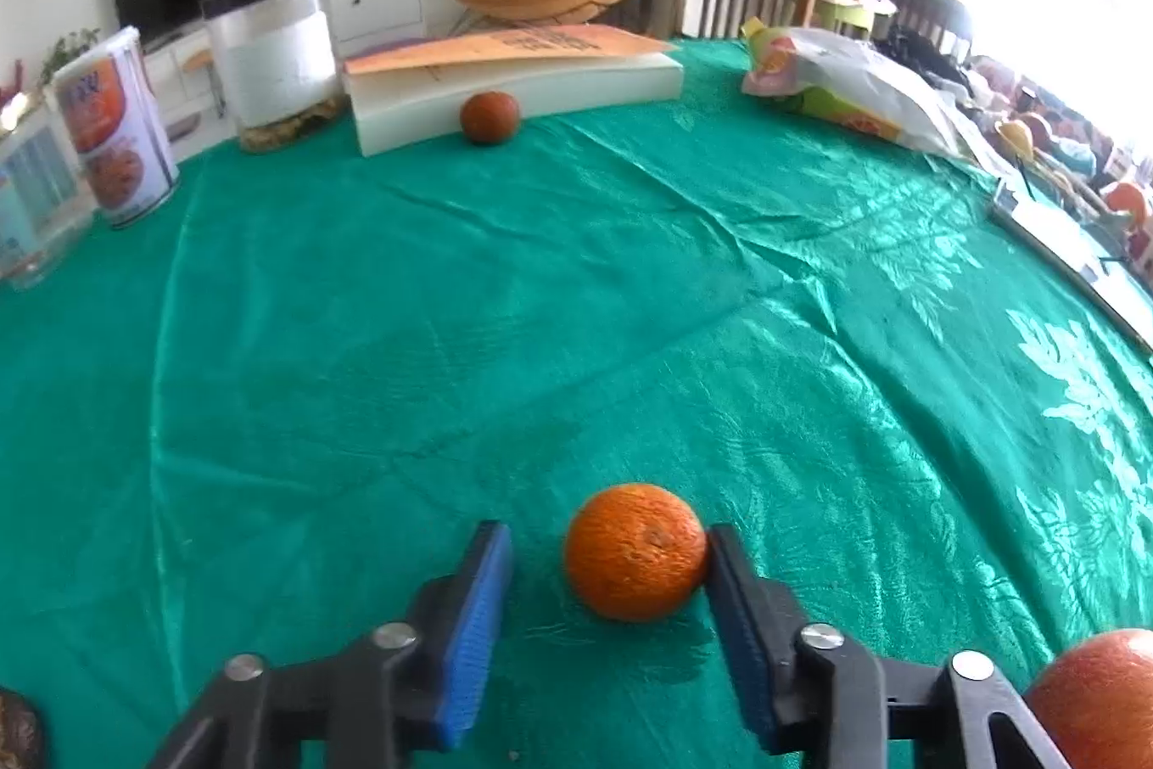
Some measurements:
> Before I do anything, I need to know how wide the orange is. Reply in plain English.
That'd be about 3.1 centimeters.
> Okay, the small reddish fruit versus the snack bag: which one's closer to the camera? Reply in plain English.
The small reddish fruit is closest.
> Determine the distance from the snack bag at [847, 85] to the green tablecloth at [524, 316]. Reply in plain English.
Estimated: 27.6 centimeters.
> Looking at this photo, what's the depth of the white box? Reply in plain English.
That's 25.0 centimeters.
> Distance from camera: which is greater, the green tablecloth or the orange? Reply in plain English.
I think the green tablecloth.
